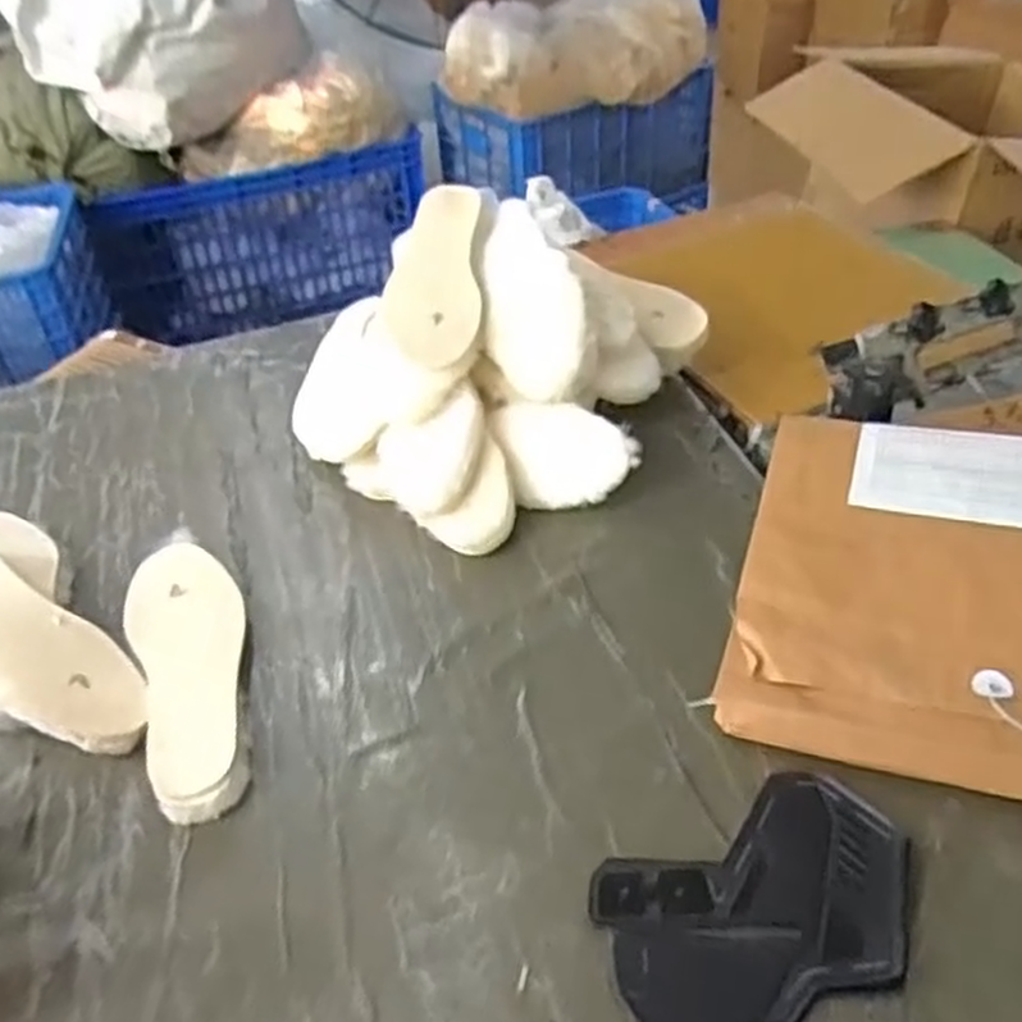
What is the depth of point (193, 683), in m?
0.76
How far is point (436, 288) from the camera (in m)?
0.93
